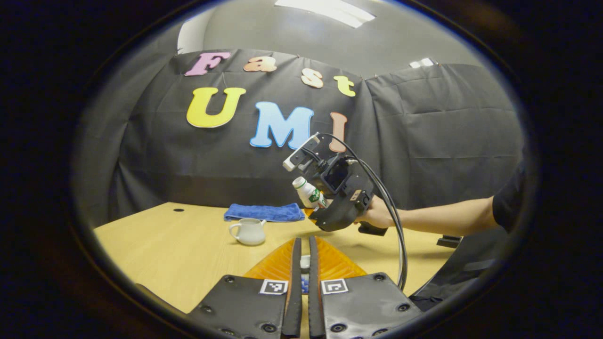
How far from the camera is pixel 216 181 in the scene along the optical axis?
2.397 ft

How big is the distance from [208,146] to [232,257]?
0.69m

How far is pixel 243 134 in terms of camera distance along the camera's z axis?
789 mm

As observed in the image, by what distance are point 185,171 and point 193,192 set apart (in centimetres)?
14.3

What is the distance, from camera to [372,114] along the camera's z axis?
1.09 m

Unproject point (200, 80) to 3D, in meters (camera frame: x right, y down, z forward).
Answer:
(-0.719, -0.751, 0.675)

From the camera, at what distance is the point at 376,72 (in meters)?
1.16

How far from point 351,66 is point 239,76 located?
3.953 ft

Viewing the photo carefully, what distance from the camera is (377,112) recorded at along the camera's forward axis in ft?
3.52

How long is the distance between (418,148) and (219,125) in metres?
1.26

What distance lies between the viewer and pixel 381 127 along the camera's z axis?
1.04 metres

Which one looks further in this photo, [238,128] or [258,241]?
[238,128]

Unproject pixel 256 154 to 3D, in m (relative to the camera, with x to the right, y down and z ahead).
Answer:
(-0.259, -0.125, 0.811)

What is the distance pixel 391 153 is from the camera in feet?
3.10

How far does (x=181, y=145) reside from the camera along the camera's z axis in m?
0.65

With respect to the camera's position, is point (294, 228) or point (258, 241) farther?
point (294, 228)

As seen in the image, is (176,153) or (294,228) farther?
(176,153)
